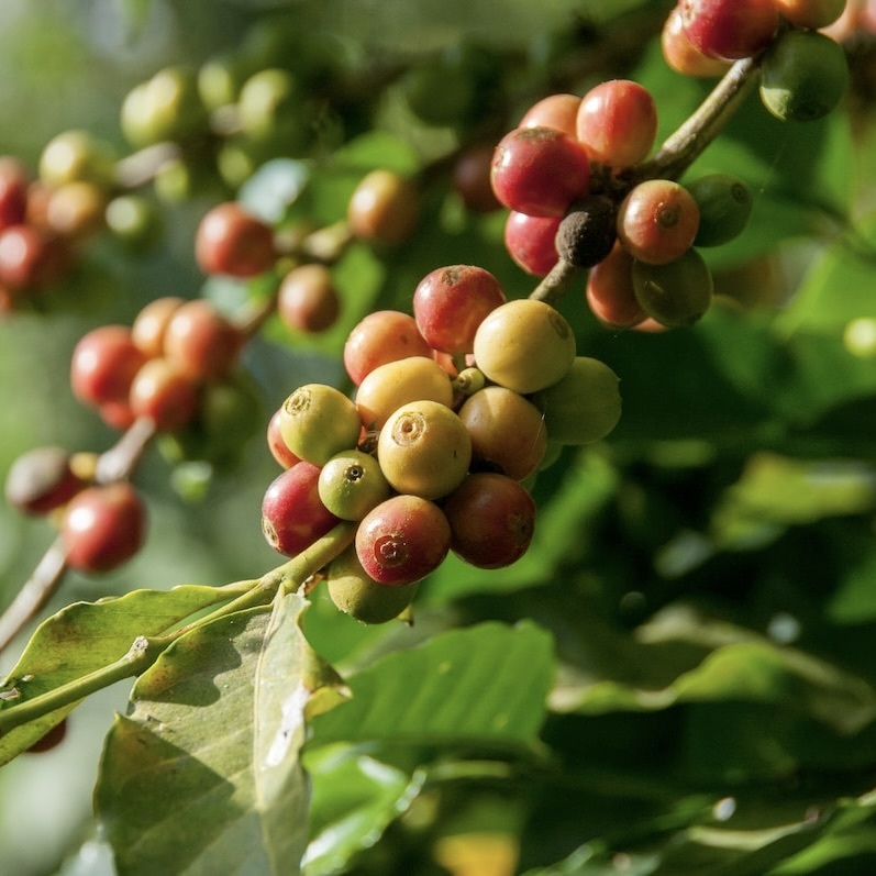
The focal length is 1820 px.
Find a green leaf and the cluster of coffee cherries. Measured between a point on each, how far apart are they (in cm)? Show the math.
Green leaf: at (451, 692), depth ≈ 34.2 cm
Cluster of coffee cherries: at (433, 436), depth ≈ 23.9 cm
Offset in the image plane ≈ 4.8 cm
Depth offset = 34.2 − 23.9 = 10.3 cm
Total distance = √(offset in the image plane² + depth offset²) = √(4.8² + 10.3²) = 11.4 cm
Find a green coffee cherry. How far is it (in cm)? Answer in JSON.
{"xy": [804, 76], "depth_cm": 26.1}
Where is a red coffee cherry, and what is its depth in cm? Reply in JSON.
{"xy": [540, 170], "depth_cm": 25.8}
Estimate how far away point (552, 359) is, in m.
0.25
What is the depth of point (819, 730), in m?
0.36
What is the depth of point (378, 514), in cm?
24.0
